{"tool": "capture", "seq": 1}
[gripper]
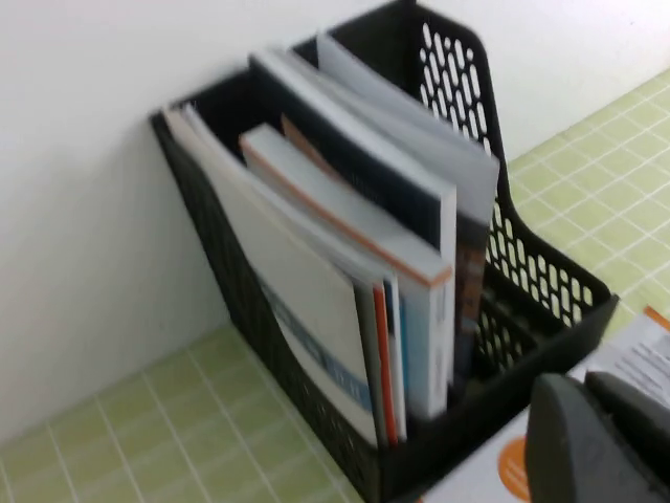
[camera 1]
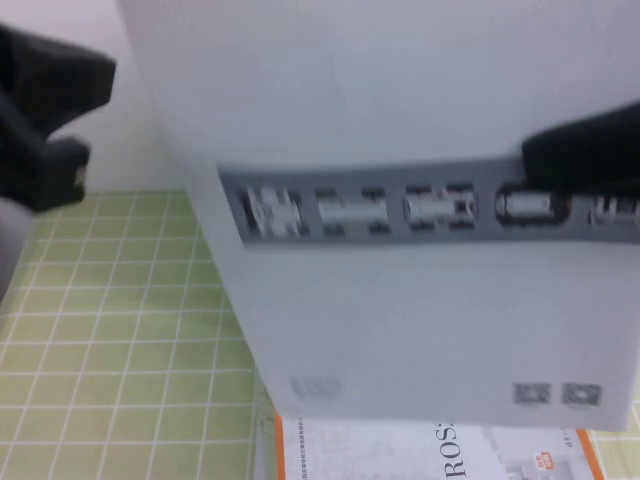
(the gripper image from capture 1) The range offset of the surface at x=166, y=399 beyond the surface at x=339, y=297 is 11.8 inches.
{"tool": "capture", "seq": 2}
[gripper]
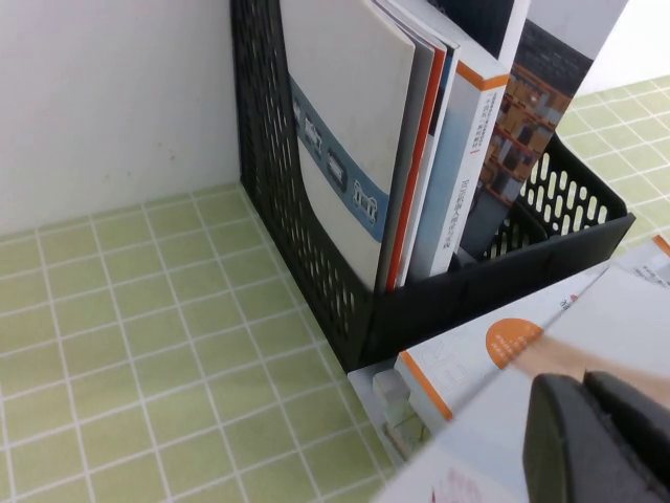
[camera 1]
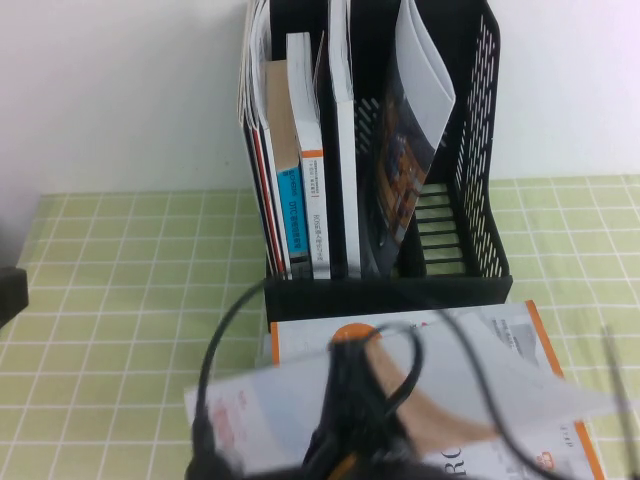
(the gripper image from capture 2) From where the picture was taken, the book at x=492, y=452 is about 15.0 inches away.
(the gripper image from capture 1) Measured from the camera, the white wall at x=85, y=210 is 20.2 inches away.
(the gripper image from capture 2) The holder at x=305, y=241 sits 21.5 inches from the camera.
